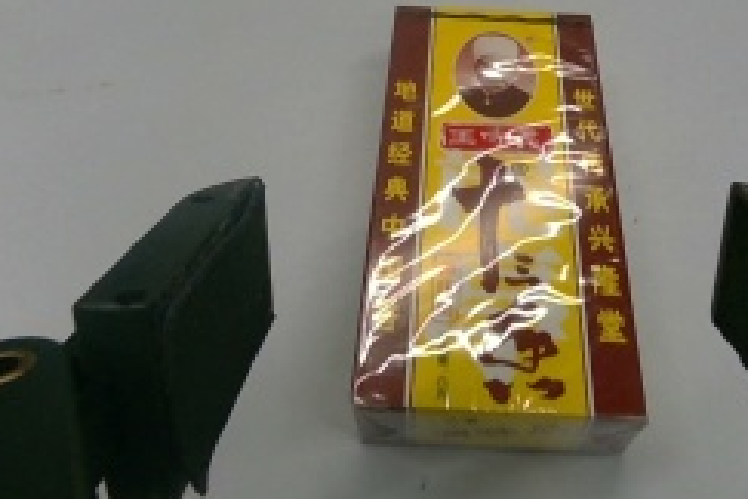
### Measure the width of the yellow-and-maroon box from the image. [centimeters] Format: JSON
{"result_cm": 5.7}

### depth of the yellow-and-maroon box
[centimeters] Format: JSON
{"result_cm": 13.4}

